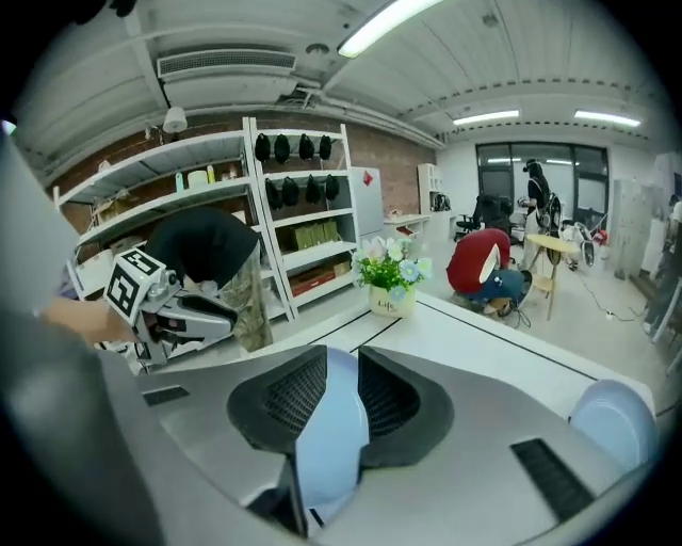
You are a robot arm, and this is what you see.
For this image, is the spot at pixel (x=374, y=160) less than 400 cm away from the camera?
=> Yes.
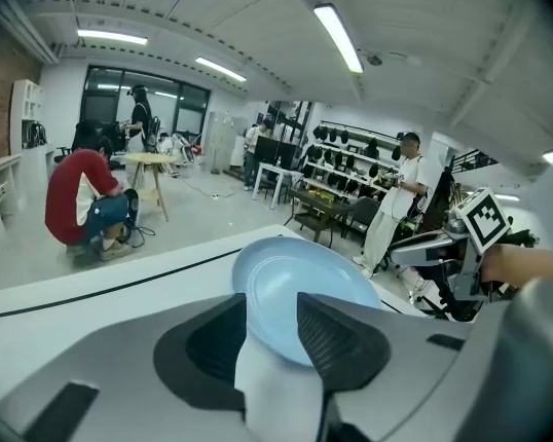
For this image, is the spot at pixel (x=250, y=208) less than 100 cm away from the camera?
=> No.
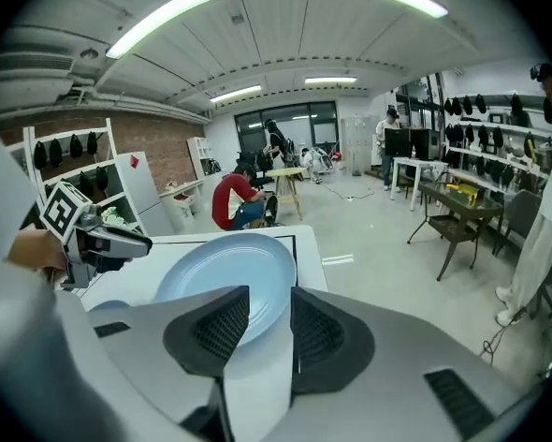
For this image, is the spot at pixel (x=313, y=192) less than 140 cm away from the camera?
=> No.
